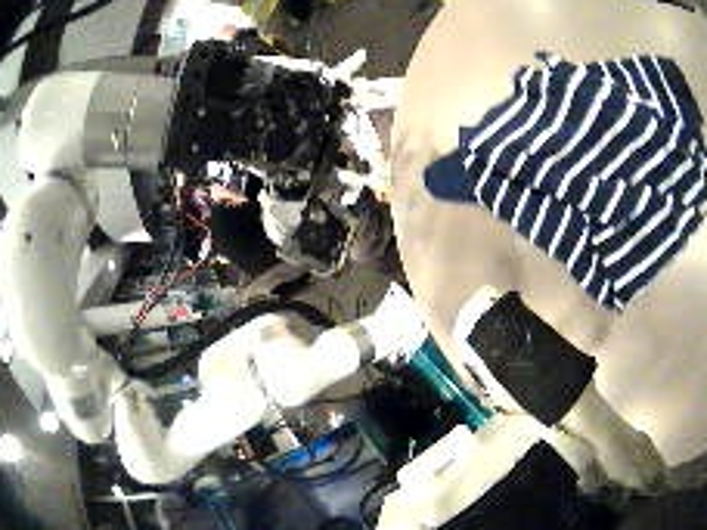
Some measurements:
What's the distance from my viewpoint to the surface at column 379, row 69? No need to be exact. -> 54 in
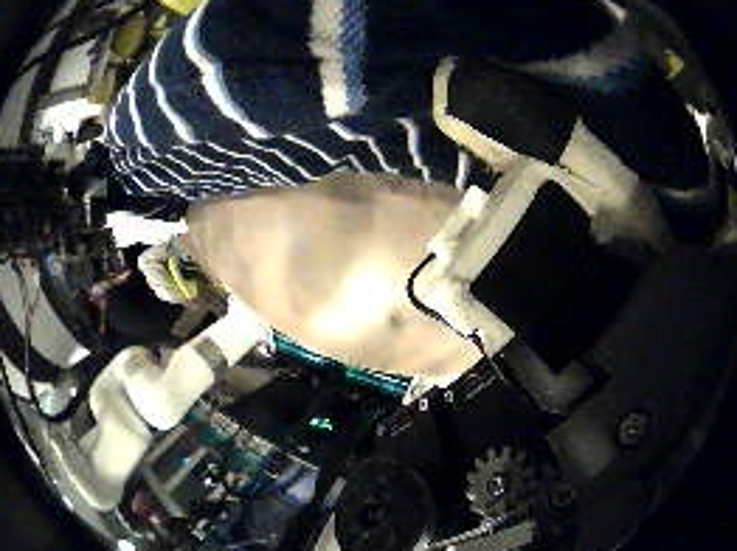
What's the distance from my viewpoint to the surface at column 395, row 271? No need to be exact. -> 9 in
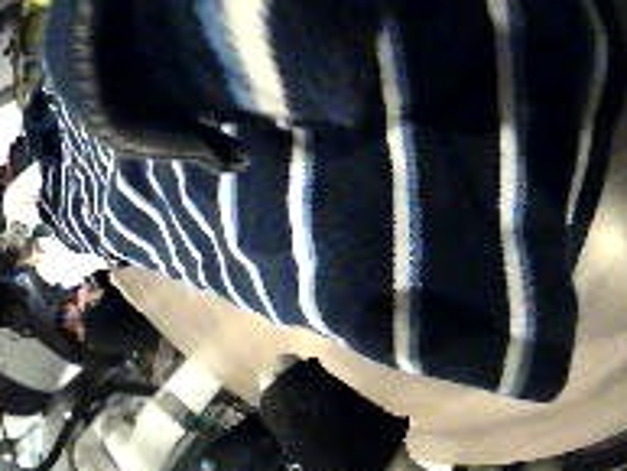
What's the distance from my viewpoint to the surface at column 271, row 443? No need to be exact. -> 17 in
